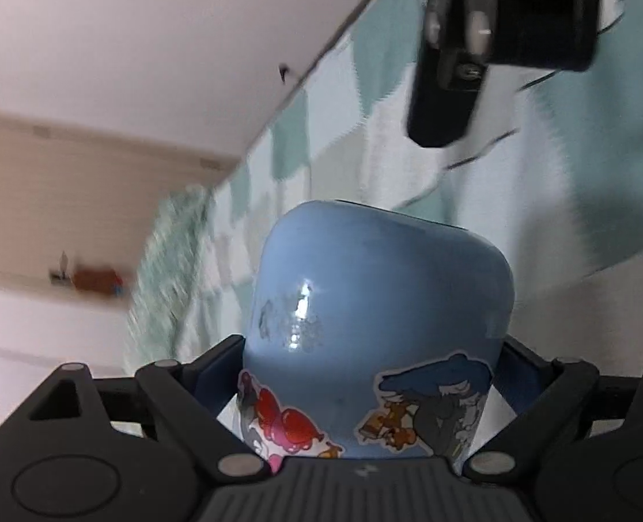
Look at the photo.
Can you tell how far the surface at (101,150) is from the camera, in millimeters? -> 2079 mm.
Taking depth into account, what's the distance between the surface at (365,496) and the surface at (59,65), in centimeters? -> 222.1 cm.
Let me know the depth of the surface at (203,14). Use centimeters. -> 145.9 cm.
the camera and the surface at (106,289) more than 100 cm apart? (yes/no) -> Yes.
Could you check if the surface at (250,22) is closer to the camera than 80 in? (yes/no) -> Yes.
